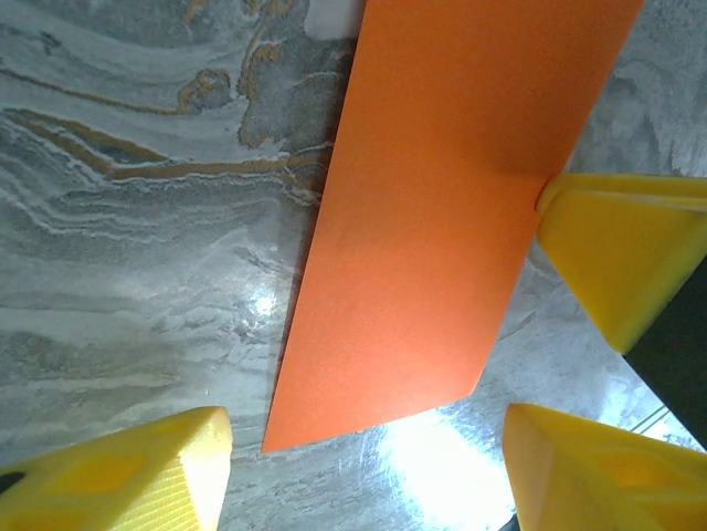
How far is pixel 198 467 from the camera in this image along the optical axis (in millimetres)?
76

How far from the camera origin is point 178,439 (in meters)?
0.074

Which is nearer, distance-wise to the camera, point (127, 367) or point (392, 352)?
point (127, 367)

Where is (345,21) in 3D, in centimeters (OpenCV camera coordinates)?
(-0.3, -4.7, 8.3)

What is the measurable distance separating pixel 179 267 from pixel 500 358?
152 millimetres

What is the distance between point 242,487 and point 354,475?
0.050 metres

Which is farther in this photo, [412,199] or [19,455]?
[412,199]

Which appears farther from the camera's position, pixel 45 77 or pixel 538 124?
pixel 538 124

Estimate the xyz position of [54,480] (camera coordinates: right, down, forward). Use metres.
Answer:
(-0.044, 0.031, 0.062)

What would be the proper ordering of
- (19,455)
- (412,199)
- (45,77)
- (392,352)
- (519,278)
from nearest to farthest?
(45,77)
(19,455)
(412,199)
(392,352)
(519,278)

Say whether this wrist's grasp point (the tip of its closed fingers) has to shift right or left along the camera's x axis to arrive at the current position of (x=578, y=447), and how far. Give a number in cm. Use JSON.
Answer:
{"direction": "right", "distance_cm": 3.4}

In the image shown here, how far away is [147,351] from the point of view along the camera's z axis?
9.0cm

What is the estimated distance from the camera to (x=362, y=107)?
0.093 m

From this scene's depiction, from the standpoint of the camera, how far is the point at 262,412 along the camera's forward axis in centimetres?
11.8

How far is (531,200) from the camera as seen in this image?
0.146 metres

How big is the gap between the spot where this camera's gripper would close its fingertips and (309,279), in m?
0.037

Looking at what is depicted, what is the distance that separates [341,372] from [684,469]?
0.273 feet

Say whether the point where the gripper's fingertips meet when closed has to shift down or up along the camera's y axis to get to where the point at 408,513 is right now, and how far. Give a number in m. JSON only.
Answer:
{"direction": "down", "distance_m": 0.087}

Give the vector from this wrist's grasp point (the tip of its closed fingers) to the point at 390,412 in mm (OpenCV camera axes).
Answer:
(10, 16, 58)

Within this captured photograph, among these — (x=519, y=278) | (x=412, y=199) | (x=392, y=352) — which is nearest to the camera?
(x=412, y=199)

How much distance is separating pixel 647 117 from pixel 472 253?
0.105 m

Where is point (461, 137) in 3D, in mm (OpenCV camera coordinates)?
(27, -34, 113)

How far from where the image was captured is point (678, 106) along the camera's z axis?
0.612 ft

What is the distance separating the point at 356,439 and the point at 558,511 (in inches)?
3.67

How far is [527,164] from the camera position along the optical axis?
13.5 cm

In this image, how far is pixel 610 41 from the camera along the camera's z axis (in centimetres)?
13.3

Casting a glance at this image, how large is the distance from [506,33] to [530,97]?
0.88 inches
